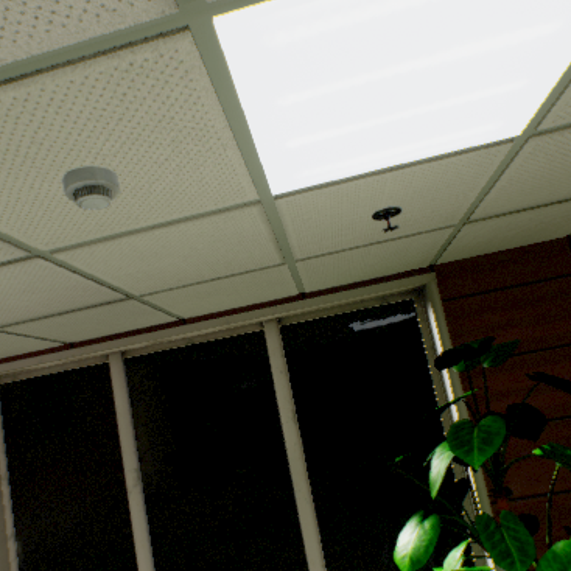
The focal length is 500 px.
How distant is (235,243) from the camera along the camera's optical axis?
2.50 meters

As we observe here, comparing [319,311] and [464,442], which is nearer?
[464,442]

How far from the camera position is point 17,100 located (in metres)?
1.19

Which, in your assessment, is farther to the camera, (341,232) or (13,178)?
(341,232)

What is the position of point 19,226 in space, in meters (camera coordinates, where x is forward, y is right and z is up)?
(1.82, -0.99, 0.21)

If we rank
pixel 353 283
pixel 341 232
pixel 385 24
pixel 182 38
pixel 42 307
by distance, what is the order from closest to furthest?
pixel 182 38 < pixel 385 24 < pixel 341 232 < pixel 42 307 < pixel 353 283

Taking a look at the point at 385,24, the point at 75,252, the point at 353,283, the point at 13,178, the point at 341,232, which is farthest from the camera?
the point at 353,283

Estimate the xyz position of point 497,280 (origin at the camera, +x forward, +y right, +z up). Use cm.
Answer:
(387, 158, 1)

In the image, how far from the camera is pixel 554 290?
3811 mm

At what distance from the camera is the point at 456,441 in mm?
2423

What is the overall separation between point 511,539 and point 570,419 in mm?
1635

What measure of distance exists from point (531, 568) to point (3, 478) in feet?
14.0

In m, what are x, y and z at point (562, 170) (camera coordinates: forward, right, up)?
(2.45, 1.27, 0.52)

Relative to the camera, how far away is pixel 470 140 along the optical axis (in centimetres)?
193

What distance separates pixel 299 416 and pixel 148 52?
3.27 m

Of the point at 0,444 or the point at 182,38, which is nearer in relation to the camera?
the point at 182,38

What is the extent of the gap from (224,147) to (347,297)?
97.7 inches

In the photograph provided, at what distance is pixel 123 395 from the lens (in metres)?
4.09

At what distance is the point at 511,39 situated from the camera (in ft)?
4.59

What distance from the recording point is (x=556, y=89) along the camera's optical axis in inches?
68.2

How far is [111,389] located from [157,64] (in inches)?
139

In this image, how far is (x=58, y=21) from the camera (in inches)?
39.8

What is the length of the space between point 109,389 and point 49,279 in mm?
2010
